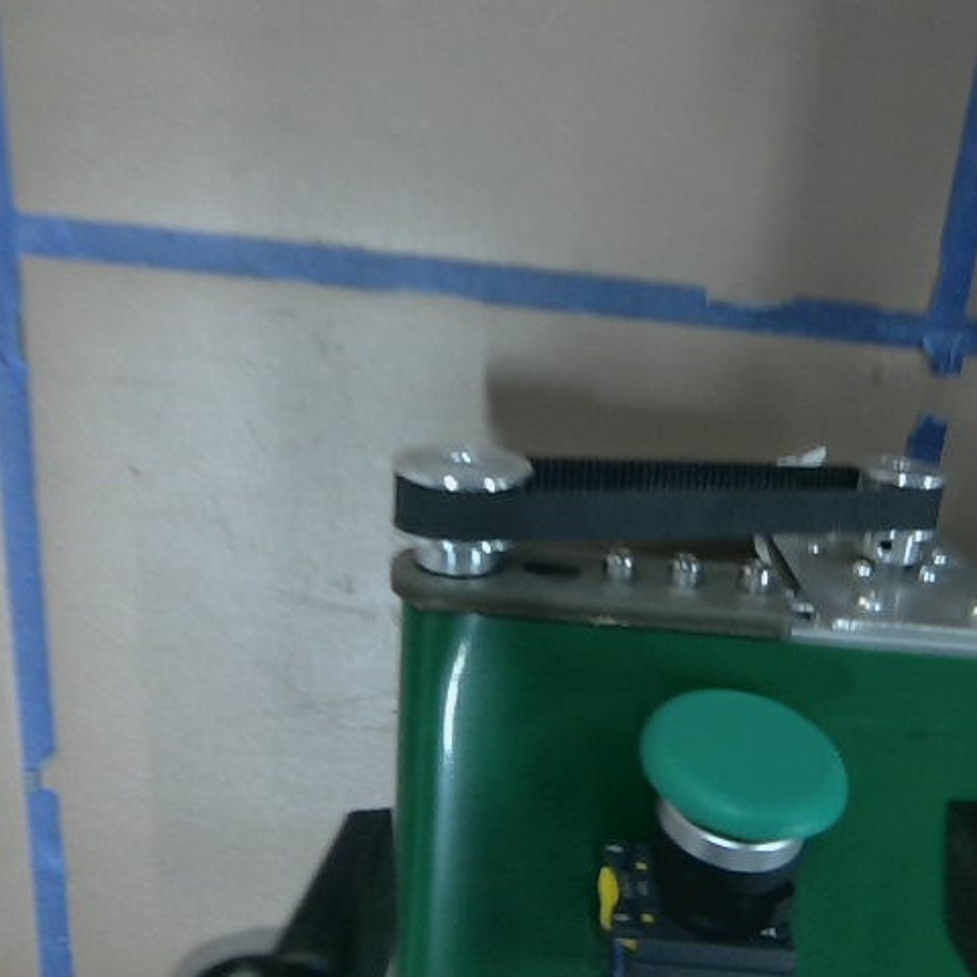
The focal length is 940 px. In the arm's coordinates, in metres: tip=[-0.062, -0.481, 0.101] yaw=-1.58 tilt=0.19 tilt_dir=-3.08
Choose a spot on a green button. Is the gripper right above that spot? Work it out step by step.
Green button: at (741, 770)
Where the gripper would land: (651, 753)
Offset right in the picture ≈ 0.017 m
Offset up in the picture ≈ -0.001 m
Picture right, in the arm's axes = (cos(yaw), sin(yaw)) = (cos(-1.58), sin(-1.58)) = (-0.009, -1.000)
Picture up, in the arm's axes = (-sin(yaw), cos(yaw)) = (1.000, -0.009)
Move = offset right · picture right + offset up · picture up = 0.017 · (-0.009, -1.000) + (-0.001) · (1.000, -0.009) = (-0.001, -0.017) m
New position = tip + move = (-0.062, -0.481) + (-0.001, -0.017) = (-0.063, -0.498) m
Length of the move = √((-0.001)² + (-0.017)²) = 0.017 m
Lined up (within 0.02 m)? 0.017 < 0.02, so yes
